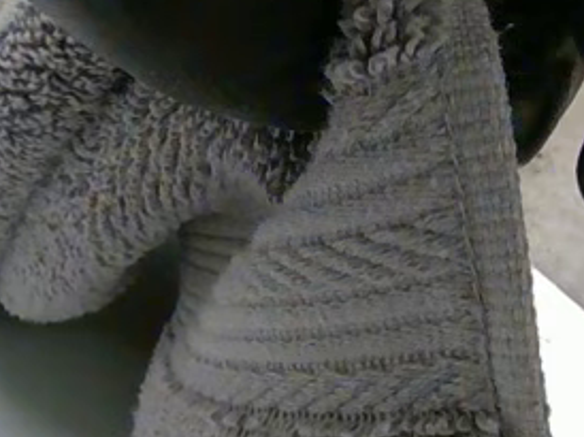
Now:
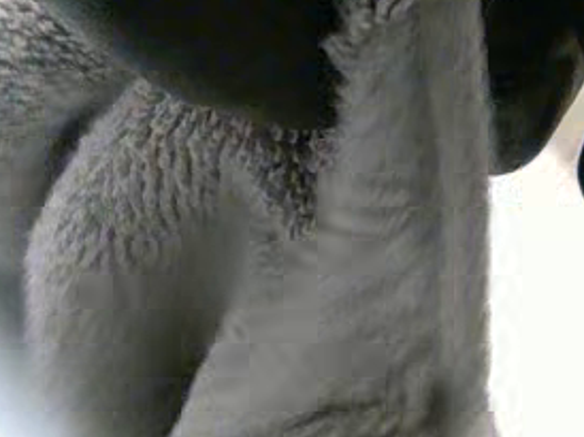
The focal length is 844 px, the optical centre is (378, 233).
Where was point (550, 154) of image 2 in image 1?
hidden
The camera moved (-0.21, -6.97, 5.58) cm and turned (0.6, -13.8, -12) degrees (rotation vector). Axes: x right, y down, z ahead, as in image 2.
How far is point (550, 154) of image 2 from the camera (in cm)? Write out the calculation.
In image 1: hidden, so can't triangulate
Depth ≈ 71.4 cm
